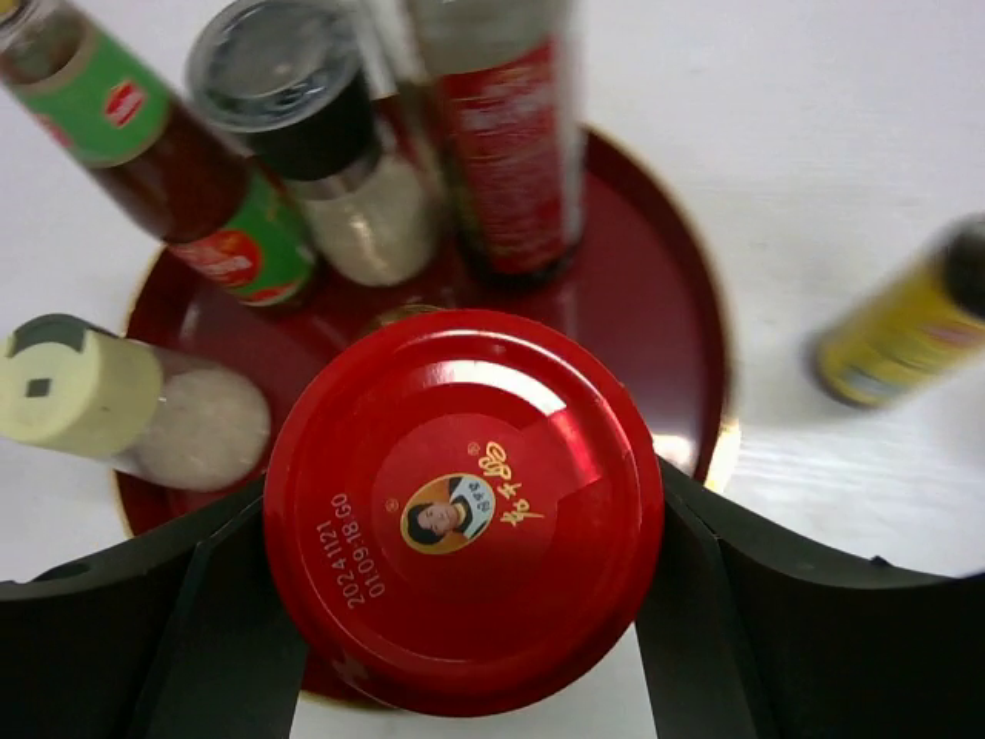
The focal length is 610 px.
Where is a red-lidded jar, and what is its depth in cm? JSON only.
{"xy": [464, 501], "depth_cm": 9.3}
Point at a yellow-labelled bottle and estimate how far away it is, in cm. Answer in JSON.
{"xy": [921, 327], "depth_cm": 19.8}
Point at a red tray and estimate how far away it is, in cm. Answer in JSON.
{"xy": [634, 300], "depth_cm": 29.7}
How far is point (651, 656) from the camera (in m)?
0.115
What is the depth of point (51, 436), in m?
0.202
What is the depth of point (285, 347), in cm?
31.7
